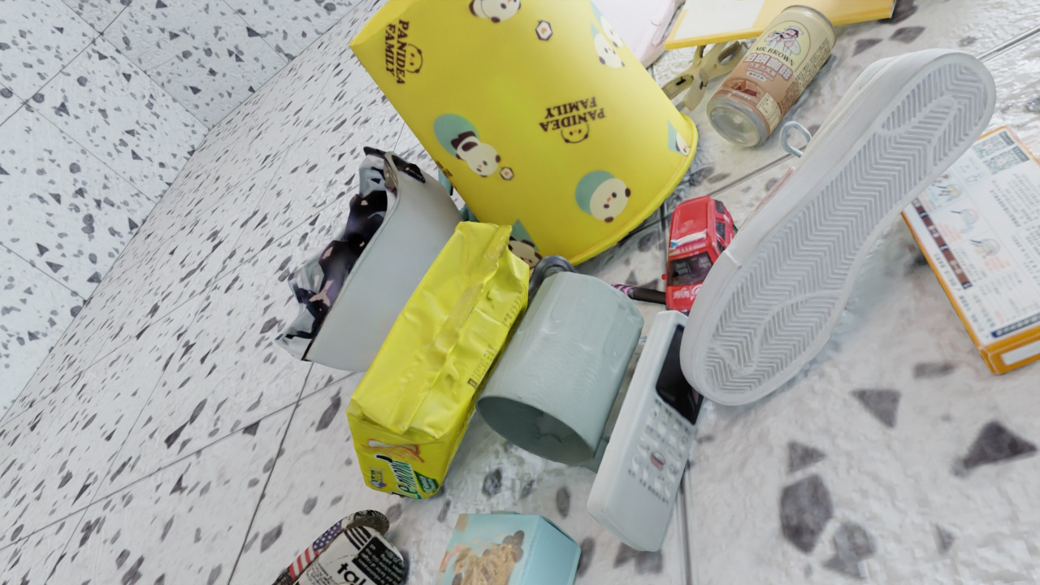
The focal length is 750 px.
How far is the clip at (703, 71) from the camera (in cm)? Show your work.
Edges: (740, 42), (682, 105)
Actual span ≈ 8.6 cm
Span in pixels = sqrt((740 - 682)^2 + (105 - 42)^2) = 86 px
Distance = focal length * actual span / span in pixels = 750 * 8.6 / 86 = 75.0 cm
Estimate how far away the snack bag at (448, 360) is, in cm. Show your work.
Edges: (499, 225), (373, 489)
Actual span ≈ 22.1 cm
Span in pixels = sqrt((499 - 373)^2 + (489 - 225)^2) = 293 px
Distance = focal length * actual span / span in pixels = 750 * 22.1 / 293 = 56.6 cm
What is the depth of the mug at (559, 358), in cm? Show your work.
Edges: (611, 286), (527, 451)
Actual span ≈ 12.5 cm
Span in pixels = sqrt((611 - 527)^2 + (451 - 286)^2) = 185 px
Distance = focal length * actual span / span in pixels = 750 * 12.5 / 185 = 50.7 cm
